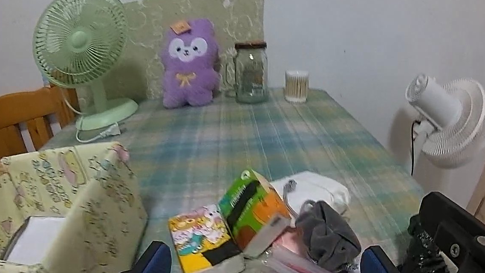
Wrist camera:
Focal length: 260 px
Because of the grey cloth at (330, 241), which side of the frame is the safe lane, left or right?
Answer:
Left.
Which half of the photo would you search to find the grey cloth at (330, 241), right or left?
Answer:
Right.
When adding a border on one side to centre the fabric box at (87, 251), which side is left without a border, left or right?
Answer:
Right.
